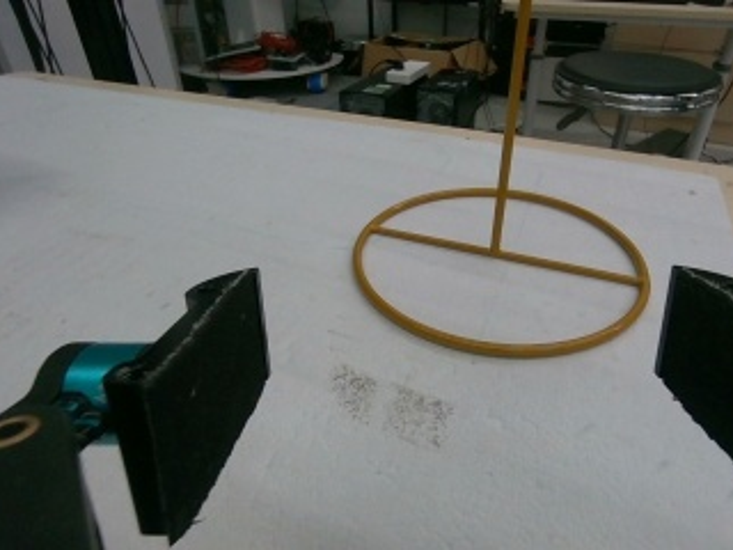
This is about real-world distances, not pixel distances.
distance from point (615, 418) to point (408, 523): 0.088 meters
stool seat (x, y): (637, 76)
camera depth of point (67, 221): 0.326 meters
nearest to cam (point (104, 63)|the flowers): No flowers in this image
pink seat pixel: Pink seat not found
